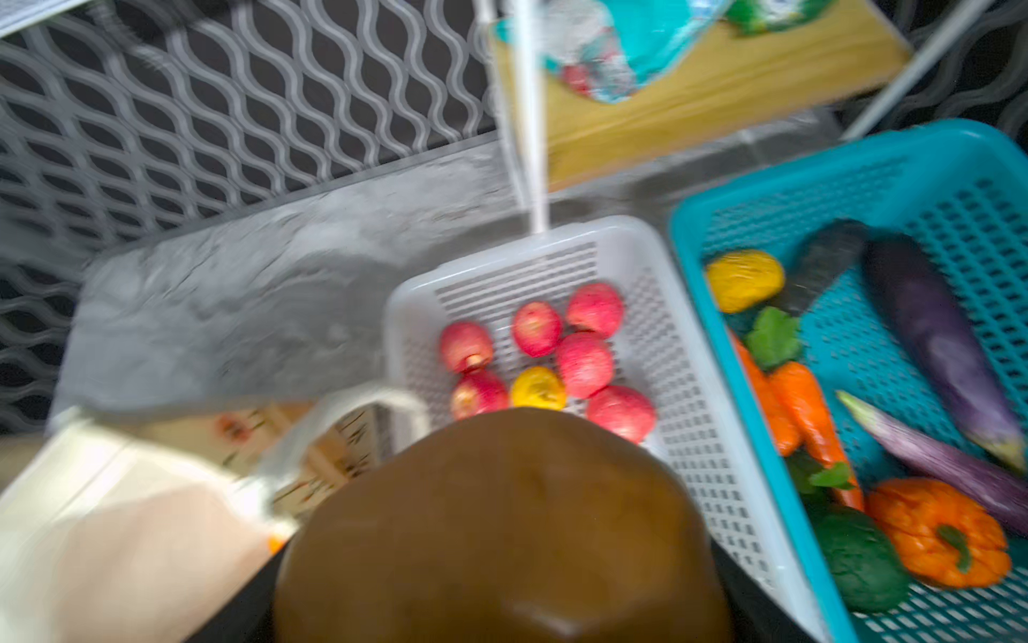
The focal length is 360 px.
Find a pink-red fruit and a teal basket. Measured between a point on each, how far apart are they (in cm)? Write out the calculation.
Pink-red fruit: at (466, 344), depth: about 37.5 cm
Teal basket: at (865, 177), depth: about 32.4 cm
Gap across the image: about 39.3 cm
Depth gap = 37.5 - 32.4 = 5.1 cm
Straight-line distance = sqrt(gap across the image^2 + depth gap^2) = sqrt(39.3^2 + 5.1^2) = 39.6 cm
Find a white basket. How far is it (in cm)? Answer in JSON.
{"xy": [612, 251], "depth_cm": 35.0}
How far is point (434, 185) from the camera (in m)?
0.52
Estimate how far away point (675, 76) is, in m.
0.30
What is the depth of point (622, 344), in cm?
38.8
